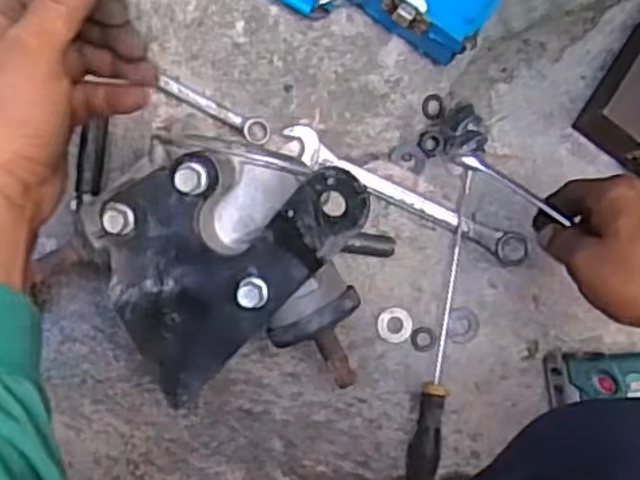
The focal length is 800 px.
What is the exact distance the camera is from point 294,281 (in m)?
0.470

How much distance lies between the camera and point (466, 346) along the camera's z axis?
2.032 feet

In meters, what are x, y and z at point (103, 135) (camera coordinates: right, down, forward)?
(-0.155, -0.074, 0.584)

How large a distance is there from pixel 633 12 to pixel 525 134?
14.4 cm

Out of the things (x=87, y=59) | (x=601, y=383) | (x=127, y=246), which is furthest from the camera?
(x=601, y=383)

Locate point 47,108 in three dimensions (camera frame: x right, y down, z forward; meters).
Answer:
(-0.120, -0.057, 0.359)

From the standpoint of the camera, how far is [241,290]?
1.541 feet

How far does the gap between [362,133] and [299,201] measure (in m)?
0.191

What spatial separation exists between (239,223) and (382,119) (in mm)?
162

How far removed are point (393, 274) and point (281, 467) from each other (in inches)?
6.63

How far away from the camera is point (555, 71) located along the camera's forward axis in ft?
2.155

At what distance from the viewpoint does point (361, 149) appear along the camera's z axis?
617mm

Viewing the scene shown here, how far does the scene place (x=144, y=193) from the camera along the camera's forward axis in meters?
0.486

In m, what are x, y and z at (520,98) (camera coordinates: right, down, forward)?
(0.160, -0.112, 0.649)

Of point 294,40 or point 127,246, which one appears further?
point 294,40

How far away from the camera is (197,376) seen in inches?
19.56

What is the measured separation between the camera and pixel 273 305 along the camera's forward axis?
474 millimetres

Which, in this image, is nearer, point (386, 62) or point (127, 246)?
point (127, 246)

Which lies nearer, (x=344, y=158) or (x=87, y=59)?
(x=87, y=59)

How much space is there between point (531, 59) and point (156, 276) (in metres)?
0.354

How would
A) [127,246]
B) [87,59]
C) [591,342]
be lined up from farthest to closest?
[591,342]
[127,246]
[87,59]

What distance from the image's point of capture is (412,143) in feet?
2.042

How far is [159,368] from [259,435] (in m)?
0.119
